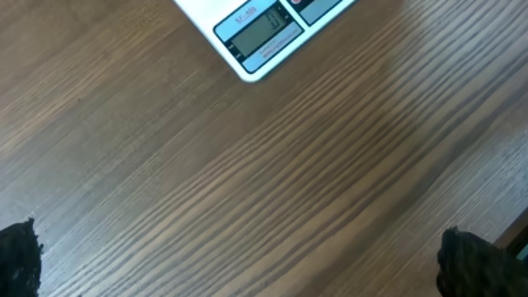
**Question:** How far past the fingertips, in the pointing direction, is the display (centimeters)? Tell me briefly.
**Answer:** About 31.3 cm along the axis.

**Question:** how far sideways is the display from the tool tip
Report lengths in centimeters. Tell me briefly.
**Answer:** Best guess: 1.8 cm to the right.

